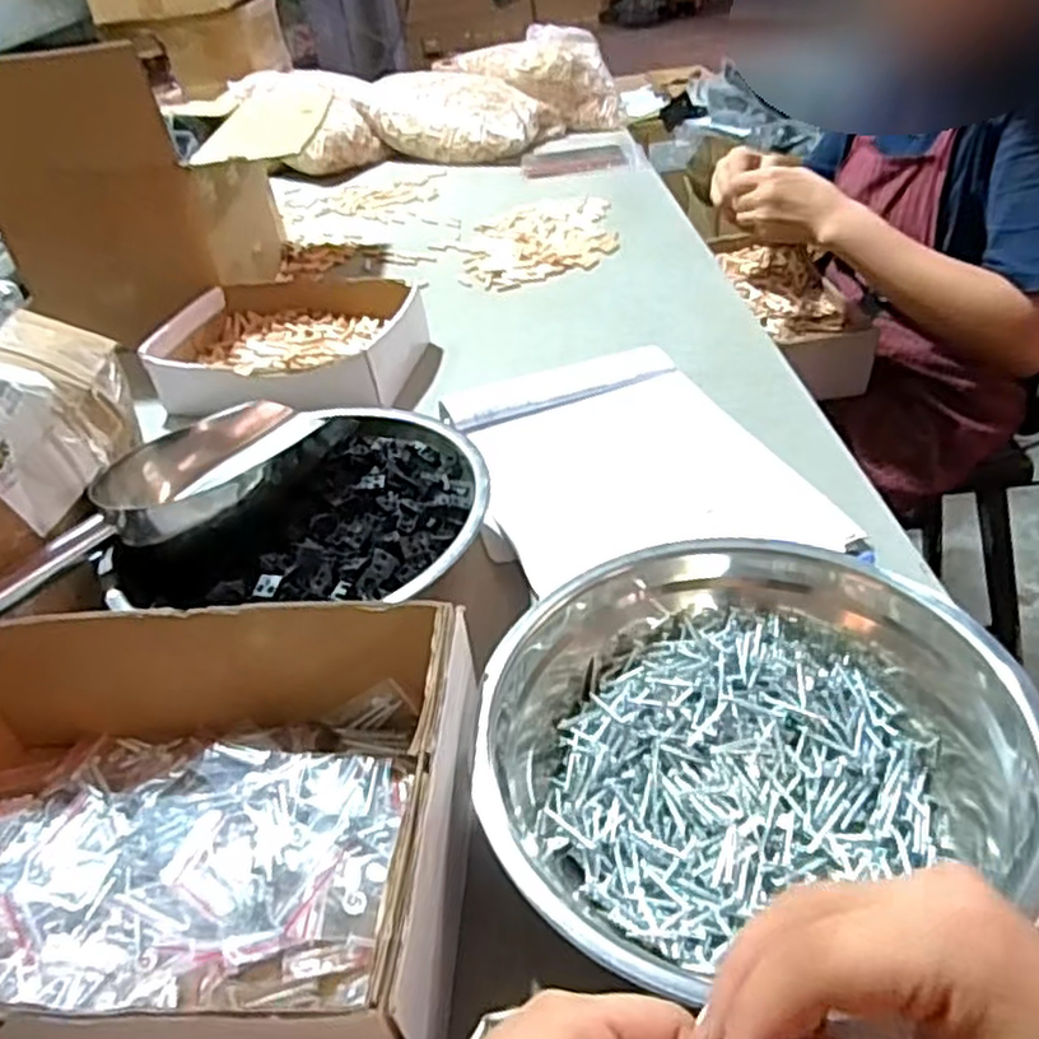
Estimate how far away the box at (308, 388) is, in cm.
84.4
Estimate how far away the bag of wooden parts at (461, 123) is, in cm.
144.2
